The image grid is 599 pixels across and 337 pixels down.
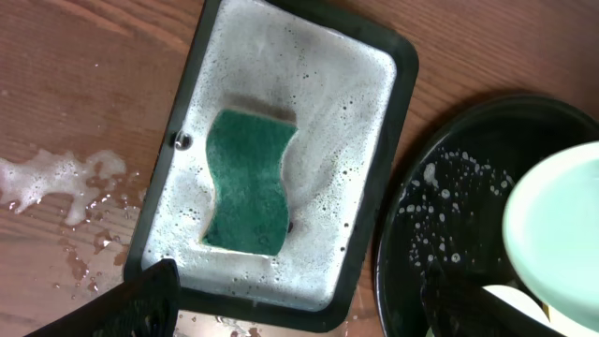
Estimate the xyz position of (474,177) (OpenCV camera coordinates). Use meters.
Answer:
(0.189, 0.009, 0.330)

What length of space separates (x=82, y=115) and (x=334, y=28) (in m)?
0.227

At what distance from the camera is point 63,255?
24.7cm

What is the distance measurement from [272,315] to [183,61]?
0.234 meters

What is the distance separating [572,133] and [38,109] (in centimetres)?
53.8

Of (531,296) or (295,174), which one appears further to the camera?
(531,296)

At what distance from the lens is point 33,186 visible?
0.788 ft

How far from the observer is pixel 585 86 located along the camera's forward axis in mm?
372

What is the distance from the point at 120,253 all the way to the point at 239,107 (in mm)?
161

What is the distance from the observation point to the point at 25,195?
0.785ft

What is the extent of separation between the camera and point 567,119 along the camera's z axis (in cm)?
34.4

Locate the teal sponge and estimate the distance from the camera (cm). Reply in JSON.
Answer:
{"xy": [249, 183], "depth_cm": 25.2}

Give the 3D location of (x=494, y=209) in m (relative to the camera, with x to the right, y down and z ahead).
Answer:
(0.216, 0.045, 0.338)

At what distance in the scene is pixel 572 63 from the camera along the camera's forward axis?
0.365m

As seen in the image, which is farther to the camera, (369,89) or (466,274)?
(466,274)

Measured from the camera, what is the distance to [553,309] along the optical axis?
33.7 centimetres

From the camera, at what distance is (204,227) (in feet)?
0.854

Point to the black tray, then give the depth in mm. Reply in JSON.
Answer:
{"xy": [440, 215], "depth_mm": 322}
